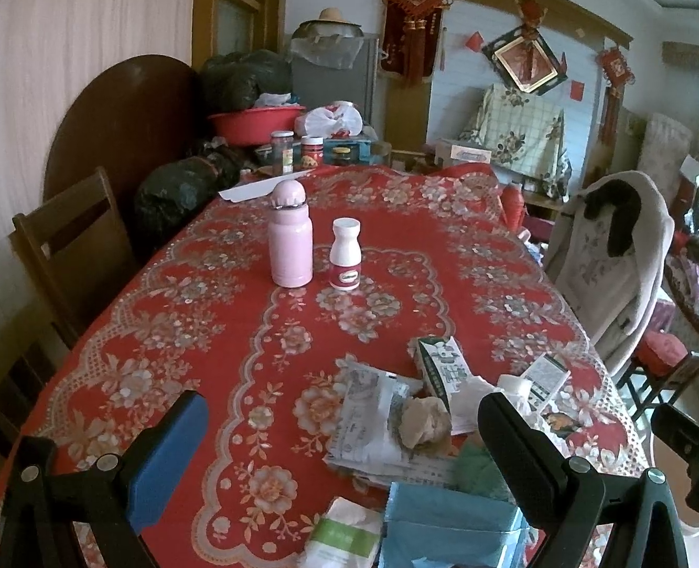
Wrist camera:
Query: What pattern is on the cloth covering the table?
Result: Flowers and leaves
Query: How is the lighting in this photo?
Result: It is indoor light that looks fairly soft, with some darker areas on the left side of the room.
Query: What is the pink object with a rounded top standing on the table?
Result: A pink drink bottle
Query: Compare the depth of the green-banded tissue pack at [343, 542] and the pink bottle at [290, 238]; which is closer to the camera?
Result: green-banded tissue pack
Query: Let me know the depth of the brown crumpled wad at [421, 419]. Use millimeters. Just the number.
Result: 262
